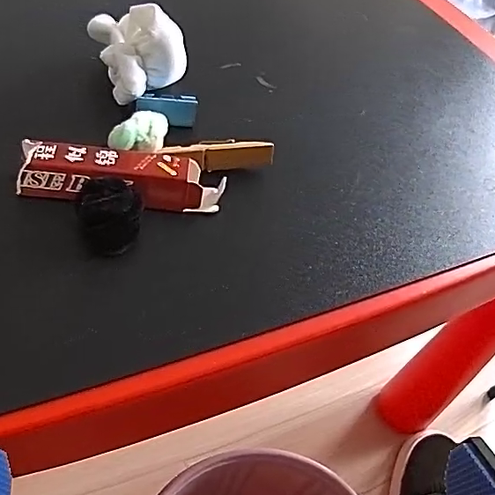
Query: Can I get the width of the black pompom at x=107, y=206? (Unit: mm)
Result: 26
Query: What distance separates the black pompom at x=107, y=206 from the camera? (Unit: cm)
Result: 21
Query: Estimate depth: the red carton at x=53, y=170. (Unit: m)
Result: 0.22
